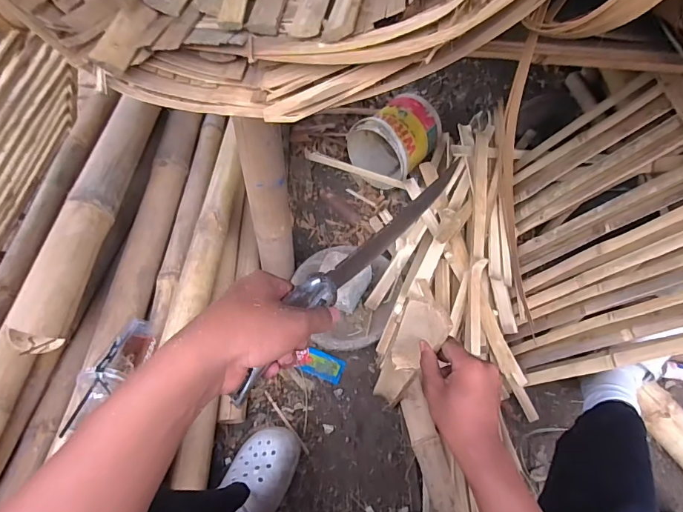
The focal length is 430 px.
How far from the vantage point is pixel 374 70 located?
0.339 metres

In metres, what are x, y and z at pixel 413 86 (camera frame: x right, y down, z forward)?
(0.235, -0.534, 1.380)

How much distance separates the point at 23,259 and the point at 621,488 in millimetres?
1093

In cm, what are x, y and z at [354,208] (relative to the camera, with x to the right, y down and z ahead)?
(3.9, -11.9, 111.8)

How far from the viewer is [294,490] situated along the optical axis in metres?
0.757

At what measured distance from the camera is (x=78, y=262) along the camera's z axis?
0.732 metres

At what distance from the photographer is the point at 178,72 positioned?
38.9cm

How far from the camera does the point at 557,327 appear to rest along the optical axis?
0.784m

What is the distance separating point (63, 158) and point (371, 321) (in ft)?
2.448

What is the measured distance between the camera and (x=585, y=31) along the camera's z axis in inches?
11.08

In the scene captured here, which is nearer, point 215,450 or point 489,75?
point 215,450

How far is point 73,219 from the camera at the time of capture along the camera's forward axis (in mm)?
761

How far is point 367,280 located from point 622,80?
2.487 ft

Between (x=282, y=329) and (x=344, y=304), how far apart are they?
58.7 centimetres

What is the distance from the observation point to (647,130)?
0.738 metres

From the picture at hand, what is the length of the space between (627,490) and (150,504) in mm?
585

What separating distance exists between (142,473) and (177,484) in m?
0.526

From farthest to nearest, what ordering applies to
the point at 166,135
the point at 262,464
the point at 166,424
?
the point at 166,135, the point at 262,464, the point at 166,424

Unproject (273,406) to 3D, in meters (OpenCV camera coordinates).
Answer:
(-0.134, 0.306, 0.849)

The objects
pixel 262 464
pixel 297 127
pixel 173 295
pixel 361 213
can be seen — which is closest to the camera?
pixel 262 464

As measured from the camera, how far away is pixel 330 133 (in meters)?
1.233

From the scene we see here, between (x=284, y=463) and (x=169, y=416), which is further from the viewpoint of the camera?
(x=284, y=463)

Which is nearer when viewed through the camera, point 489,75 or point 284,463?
point 284,463
